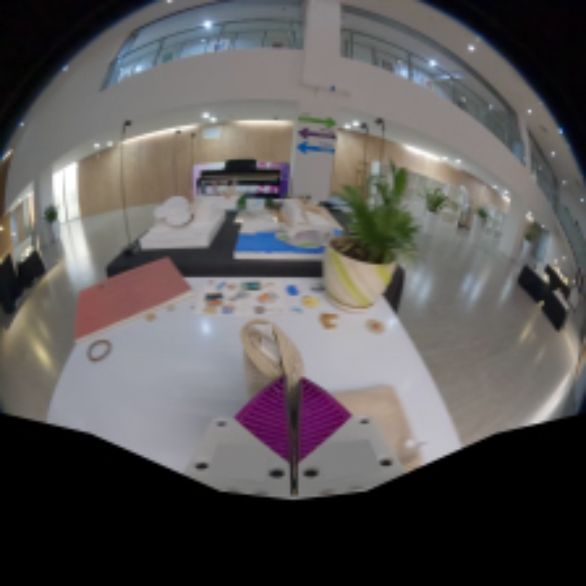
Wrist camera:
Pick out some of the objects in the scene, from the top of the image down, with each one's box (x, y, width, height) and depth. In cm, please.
potted green plant: [324, 165, 95, 146]; 46.0 cm
potted green plant: [471, 207, 18, 31]; 428.9 cm
red book: [76, 259, 118, 84]; 50.9 cm
black chair: [385, 264, 20, 50]; 85.9 cm
colorful sticker: [301, 296, 18, 13]; 58.1 cm
colorful sticker: [319, 314, 18, 16]; 52.8 cm
colorful sticker: [366, 319, 19, 16]; 52.2 cm

